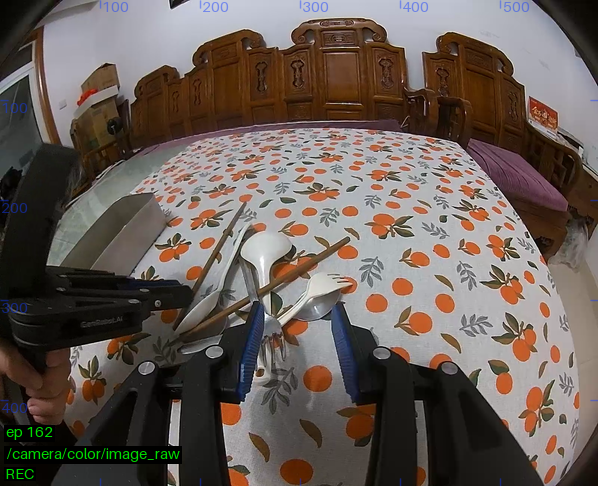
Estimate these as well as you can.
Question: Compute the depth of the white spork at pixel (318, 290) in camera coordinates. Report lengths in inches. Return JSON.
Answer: {"value_in": 7.3}

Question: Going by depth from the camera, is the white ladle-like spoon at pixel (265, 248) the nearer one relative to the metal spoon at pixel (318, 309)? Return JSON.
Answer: {"value": false}

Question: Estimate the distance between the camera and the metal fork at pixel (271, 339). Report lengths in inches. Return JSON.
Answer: {"value_in": 6.7}

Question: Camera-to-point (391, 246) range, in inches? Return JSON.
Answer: {"value_in": 9.3}

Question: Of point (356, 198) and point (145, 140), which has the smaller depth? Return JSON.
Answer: {"value": "point (356, 198)"}

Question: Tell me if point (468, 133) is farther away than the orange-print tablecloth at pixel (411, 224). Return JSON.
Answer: {"value": true}

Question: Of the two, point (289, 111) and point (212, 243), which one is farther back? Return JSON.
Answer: {"value": "point (289, 111)"}

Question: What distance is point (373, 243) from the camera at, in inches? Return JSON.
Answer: {"value_in": 9.6}

